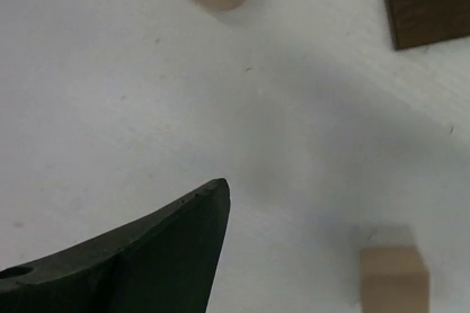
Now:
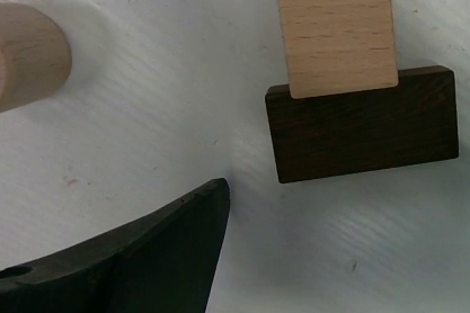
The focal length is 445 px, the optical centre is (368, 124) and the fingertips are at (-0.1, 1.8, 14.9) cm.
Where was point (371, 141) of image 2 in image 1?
[460, 14]
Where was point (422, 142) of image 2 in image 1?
out of view
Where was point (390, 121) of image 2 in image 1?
out of view
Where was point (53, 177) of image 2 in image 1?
[236, 66]
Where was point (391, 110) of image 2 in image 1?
out of view
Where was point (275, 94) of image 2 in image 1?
out of view
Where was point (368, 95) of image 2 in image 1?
out of view
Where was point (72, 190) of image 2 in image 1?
[248, 75]
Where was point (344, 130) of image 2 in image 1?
[440, 7]
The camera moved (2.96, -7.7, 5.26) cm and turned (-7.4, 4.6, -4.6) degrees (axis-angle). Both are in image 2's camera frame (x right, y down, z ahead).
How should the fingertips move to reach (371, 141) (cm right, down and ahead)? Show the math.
Match in image 1: (460, 14)
Lens distortion: small
Without the rotation = (460, 14) rotated by (7.4, -4.6, 4.6) degrees = (437, -41)
Disparity in y = -41 − 141 = -182 px
Pixels from centre = -41 − 124 = -165 px
Depth = (focal length × move down − pixels from centre × move ahead) / disparity = (445 × (-7.7) − (-165) × 5.26) / (-182) = (-3426.5 − (-867.9)) / (-182) = -2558.6 / (-182) = 14.1 cm
Right of the camera = (x − centre x) × depth / focal length = (371 − 368) × 14.1 / 445 = 0.1 cm
Down from the camera = (y − centre y) × depth / focal length = (141 − 124) × 14.1 / 445 = 0.5 cm
From the fingertips = (right, down, depth) − fingertips = (0.1, 0.5, 14.1) − (-0.1, 1.8, 14.9) = (0.2, -1.3, -0.8) cm
Between the fingers? maybe
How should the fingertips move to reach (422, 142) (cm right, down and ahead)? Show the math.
Match in image 1: out of view, so can't triangulate
Depth ≈ 14.5 cm
Right of the camera = (x − centre x) × depth / focal length = (422 − 368) × 14.5 / 445 = 1.8 cm
Down from the camera = (y − centre y) × depth / focal length = (142 − 124) × 14.5 / 445 = 0.6 cm
From the fingertips = (right, down, depth) − fingertips = (1.8, 0.6, 14.5) − (-0.1, 1.8, 14.9) = (1.9, -1.2, -0.4) cm
Between the fingers? maybe
